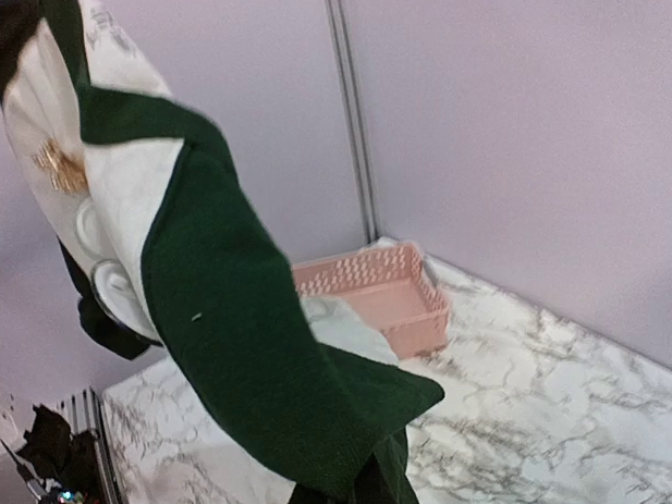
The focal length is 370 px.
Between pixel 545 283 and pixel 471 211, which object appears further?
pixel 471 211

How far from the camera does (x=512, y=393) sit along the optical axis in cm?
45.5

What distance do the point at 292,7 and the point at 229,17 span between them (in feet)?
0.437

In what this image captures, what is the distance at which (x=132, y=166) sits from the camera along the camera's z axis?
0.123m

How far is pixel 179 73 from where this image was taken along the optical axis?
529 mm

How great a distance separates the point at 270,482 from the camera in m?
0.406

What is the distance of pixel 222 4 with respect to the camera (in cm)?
52.4

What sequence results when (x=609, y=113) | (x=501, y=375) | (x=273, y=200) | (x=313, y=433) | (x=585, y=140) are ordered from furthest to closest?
(x=273, y=200), (x=501, y=375), (x=585, y=140), (x=609, y=113), (x=313, y=433)

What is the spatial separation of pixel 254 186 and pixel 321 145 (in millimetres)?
171

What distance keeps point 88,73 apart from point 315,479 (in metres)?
0.182

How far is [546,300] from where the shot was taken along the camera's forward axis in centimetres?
56.5

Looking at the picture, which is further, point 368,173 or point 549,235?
point 368,173

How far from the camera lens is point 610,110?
13.86 inches

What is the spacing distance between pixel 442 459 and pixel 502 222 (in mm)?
389

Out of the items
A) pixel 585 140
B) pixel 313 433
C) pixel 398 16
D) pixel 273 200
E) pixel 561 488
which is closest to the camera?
pixel 313 433

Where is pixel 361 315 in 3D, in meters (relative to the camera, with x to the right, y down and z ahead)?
(0.045, 0.113, 0.658)

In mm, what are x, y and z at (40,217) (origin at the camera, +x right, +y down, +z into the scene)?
(-477, -55, 468)

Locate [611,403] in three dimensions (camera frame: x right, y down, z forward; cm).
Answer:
(38.1, 21.1, 38.7)

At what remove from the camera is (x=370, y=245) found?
90.7cm

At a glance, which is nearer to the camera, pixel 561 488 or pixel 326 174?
pixel 561 488

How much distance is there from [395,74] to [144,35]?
0.444m

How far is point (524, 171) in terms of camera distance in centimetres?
50.6

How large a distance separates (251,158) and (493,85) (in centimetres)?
44.1
